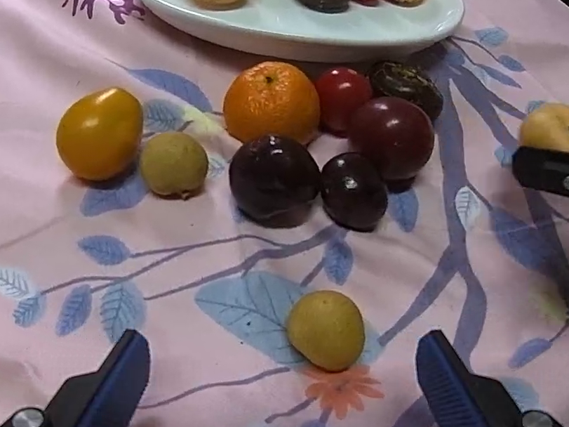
Which edge should a side-to-side scan start from, right or left, if the bright orange mandarin at 267,96 is meant to come ahead of the dark brown fruit at 353,191? Format: JSON
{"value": "left"}
Suppose a calibration error shifted a marker from the bright orange mandarin at 267,96 to the dark brown fruit at 353,191. In which direction is the shift, right or left? Format: JSON
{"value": "right"}
